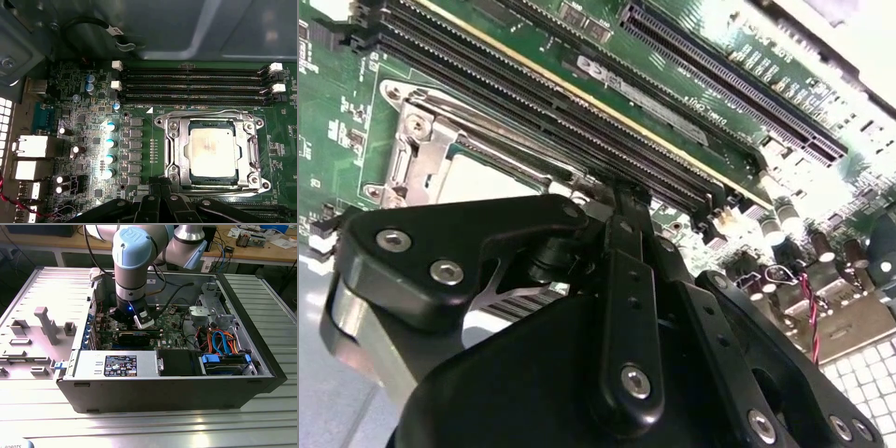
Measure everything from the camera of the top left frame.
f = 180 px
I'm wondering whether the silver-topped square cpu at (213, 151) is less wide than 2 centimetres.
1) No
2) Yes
1)
